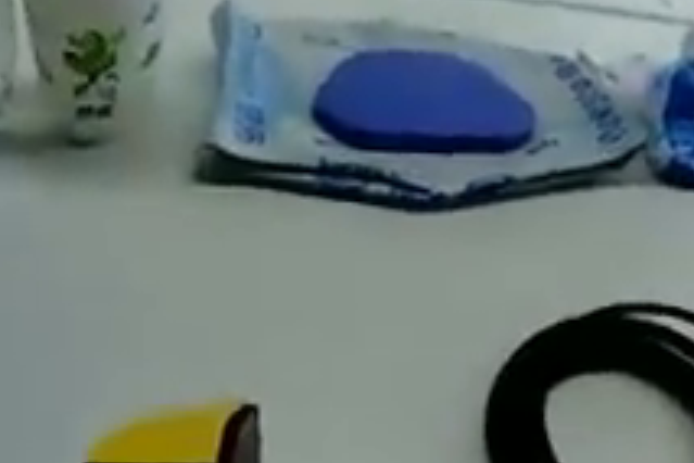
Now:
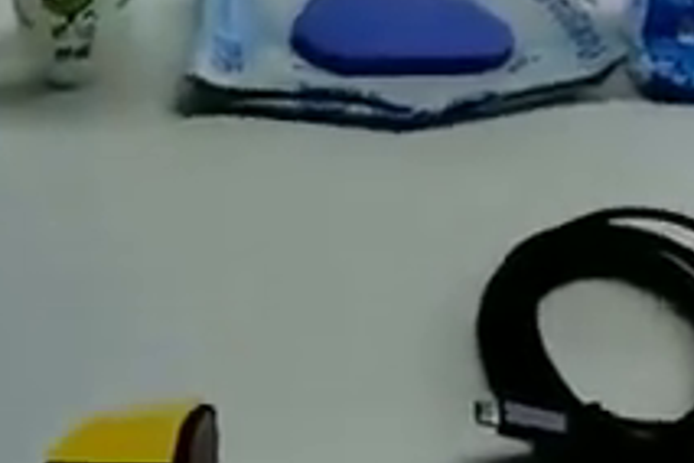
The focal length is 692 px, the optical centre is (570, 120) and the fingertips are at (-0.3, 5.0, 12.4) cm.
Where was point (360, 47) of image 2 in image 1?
[382, 122]
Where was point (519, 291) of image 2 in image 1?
[527, 384]
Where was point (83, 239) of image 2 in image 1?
[100, 302]
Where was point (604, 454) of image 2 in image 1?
out of view
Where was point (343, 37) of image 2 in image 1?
[366, 111]
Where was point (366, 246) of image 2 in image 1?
[381, 329]
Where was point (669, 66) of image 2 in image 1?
[688, 151]
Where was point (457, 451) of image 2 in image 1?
out of view
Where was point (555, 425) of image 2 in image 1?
out of view
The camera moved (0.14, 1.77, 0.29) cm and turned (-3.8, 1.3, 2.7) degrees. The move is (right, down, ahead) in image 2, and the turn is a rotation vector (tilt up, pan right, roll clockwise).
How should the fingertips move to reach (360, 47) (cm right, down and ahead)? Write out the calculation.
In image 1: (382, 122)
Lens distortion: too large to triangulate
Estimated depth ≈ 29.9 cm
Right of the camera ≈ -9.5 cm
Down from the camera ≈ -3.3 cm
Offset = (right, down, depth) − fingertips = (-9.5, -3.3, 29.9) − (-0.3, 5.0, 12.4) = (-9.2, -8.3, 17.5) cm
Would closing now pinch that exact spot? no
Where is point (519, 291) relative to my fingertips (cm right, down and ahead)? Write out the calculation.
In image 1: (527, 384)
Lens distortion: too large to triangulate
Estimated depth ≈ 21.9 cm
Right of the camera = (x − centre x) × depth / focal length = (519 − 570) × 21.9 / 692 = -1.6 cm
Down from the camera = (y − centre y) × depth / focal length = (291 − 120) × 21.9 / 692 = 5.4 cm
Offset = (right, down, depth) − fingertips = (-1.6, 5.4, 21.9) − (-0.3, 5.0, 12.4) = (-1.3, 0.4, 9.5) cm
Would closing now pinch that exact spot? no
